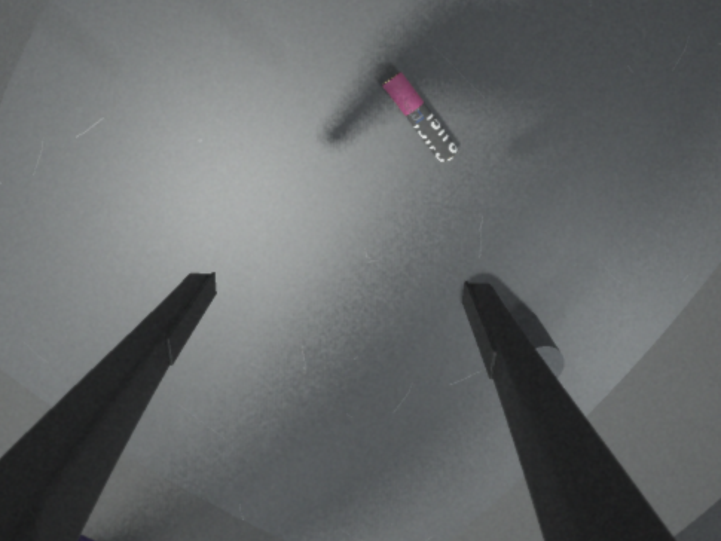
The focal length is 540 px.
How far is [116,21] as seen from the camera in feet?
0.71

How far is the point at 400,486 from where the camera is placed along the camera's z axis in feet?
1.03

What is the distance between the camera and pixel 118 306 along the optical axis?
27.0 cm

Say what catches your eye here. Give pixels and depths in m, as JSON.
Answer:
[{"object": "battery", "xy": [421, 118], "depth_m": 0.225}]

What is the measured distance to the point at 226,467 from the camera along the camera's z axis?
310 millimetres

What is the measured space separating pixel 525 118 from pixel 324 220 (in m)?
0.11

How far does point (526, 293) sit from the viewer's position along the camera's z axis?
0.27 m

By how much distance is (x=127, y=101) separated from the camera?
0.23m

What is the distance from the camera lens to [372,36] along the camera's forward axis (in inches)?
8.73

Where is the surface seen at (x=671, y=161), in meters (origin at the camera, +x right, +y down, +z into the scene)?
(0.160, -0.055, 0.240)

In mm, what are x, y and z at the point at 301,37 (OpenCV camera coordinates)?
(-27, -103, 222)

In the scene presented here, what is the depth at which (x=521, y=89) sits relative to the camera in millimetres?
229
